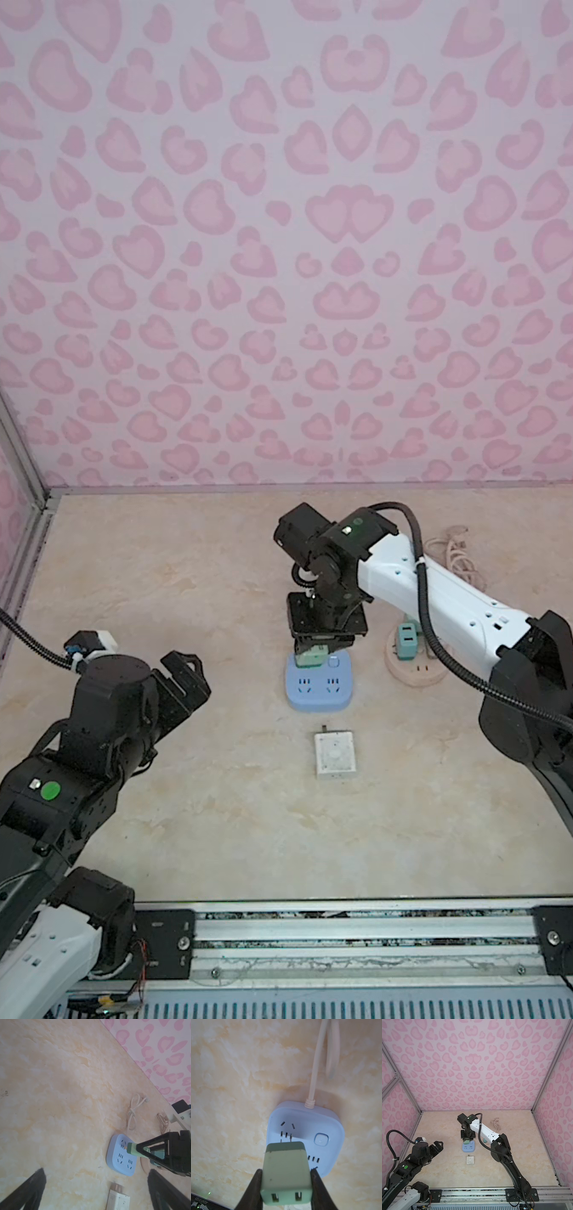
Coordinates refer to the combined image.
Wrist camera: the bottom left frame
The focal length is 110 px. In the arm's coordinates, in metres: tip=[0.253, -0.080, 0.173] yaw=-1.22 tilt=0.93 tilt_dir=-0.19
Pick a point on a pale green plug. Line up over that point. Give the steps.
Pale green plug: at (132, 1150)
Where the gripper would land: (49, 1161)
Error right in the picture ~ 0.183 m
Error up in the picture ~ 0.017 m
Picture right, in the arm's axes = (cos(yaw), sin(yaw)) = (cos(-1.22), sin(-1.22)) = (0.344, -0.939)
Picture up, in the arm's axes = (-sin(yaw), cos(yaw)) = (0.939, 0.344)
Move = error right * picture right + error up * picture up = 0.183 * (0.344, -0.939) + 0.017 * (0.939, 0.344) = (0.079, -0.166) m
Goal = tip + move = (0.253, -0.080) + (0.079, -0.166) = (0.332, -0.246) m
Distance to move = sqrt(0.079**2 + (-0.166)**2) = 0.184 m
Lined up before moving (within 0.02 m)? 0.184 >= 0.02, so no
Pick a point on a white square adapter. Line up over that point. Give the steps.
White square adapter: at (118, 1199)
Where the gripper would land: (49, 1161)
Error right in the picture ~ 0.166 m
Error up in the picture ~ -0.091 m
Picture right, in the arm's axes = (cos(yaw), sin(yaw)) = (cos(-1.22), sin(-1.22)) = (0.344, -0.939)
Picture up, in the arm's axes = (-sin(yaw), cos(yaw)) = (0.939, 0.344)
Move = error right * picture right + error up * picture up = 0.166 * (0.344, -0.939) + (-0.091) * (0.939, 0.344) = (-0.028, -0.187) m
Goal = tip + move = (0.253, -0.080) + (-0.028, -0.187) = (0.225, -0.267) m
Distance to move = sqrt((-0.028)**2 + (-0.187)**2) = 0.189 m
Lined up before moving (within 0.02 m)? 0.189 >= 0.02, so no
